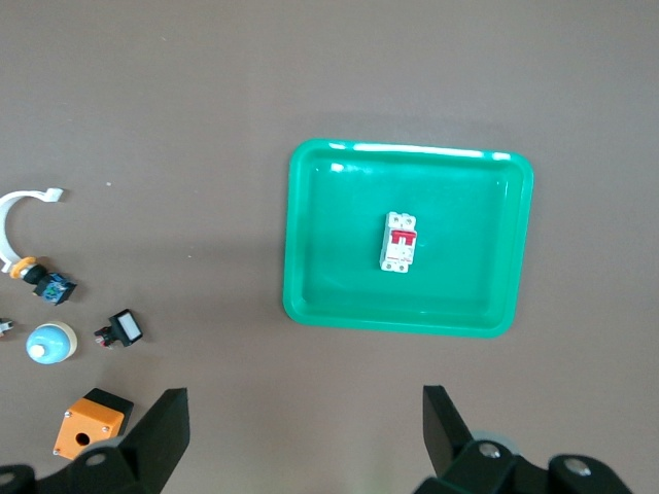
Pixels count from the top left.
Query: What depth would a depth sensor at the camera report for the surface at (544,417) (centimetres)? Use a full sentence.
Result: The camera's distance to the surface at (544,417) comes out to 61.3 cm.
Query: How much distance separates the camera from the surface at (91,250) (centimetres)? Use a full sentence.
Result: The camera sees the surface at (91,250) at a depth of 60.5 cm.
Query: distance from camera to the surface at (342,87) (centimetres)? Use a full sentence.
Result: From the lens, the surface at (342,87) is about 55.0 cm away.
Query: Can you tell how far the surface at (103,180) is from the camera (centimetres)? Use a full sentence.
Result: The distance from the camera to the surface at (103,180) is 58.6 cm.
Query: How far from the camera would you say the surface at (644,78) is (centimetres)? Use a full sentence.
Result: The camera sees the surface at (644,78) at a depth of 52.9 cm.
Query: I need to know: is the surface at (224,366) over 30 cm from the camera?
Result: yes
